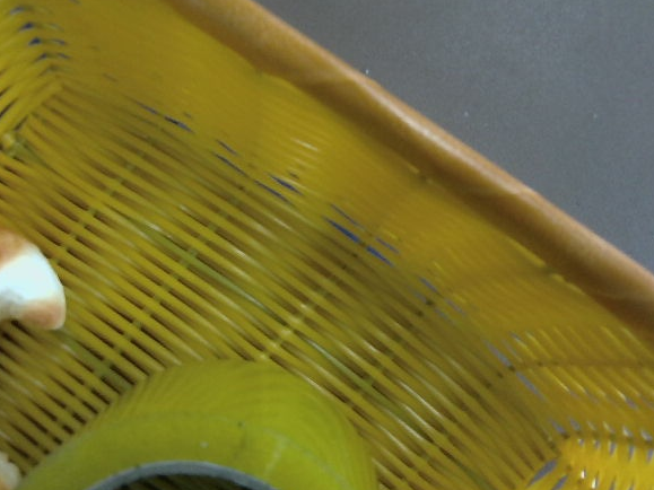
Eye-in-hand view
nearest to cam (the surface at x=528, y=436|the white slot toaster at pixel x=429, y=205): can't see any white slot toaster
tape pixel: x=205, y=442
